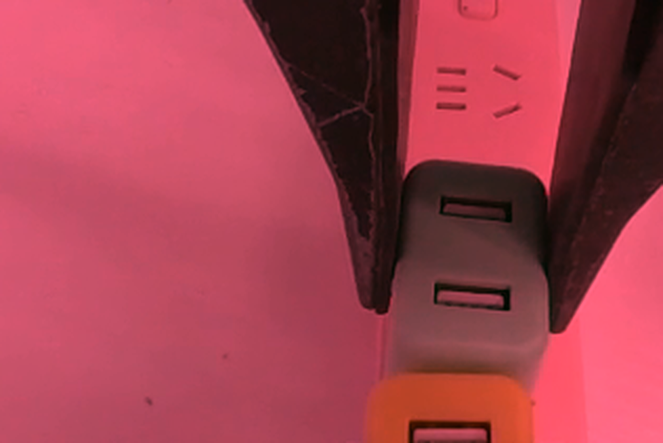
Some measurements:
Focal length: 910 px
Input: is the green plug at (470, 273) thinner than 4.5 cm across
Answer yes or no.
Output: yes
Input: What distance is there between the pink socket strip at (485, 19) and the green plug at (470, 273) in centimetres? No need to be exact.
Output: 12
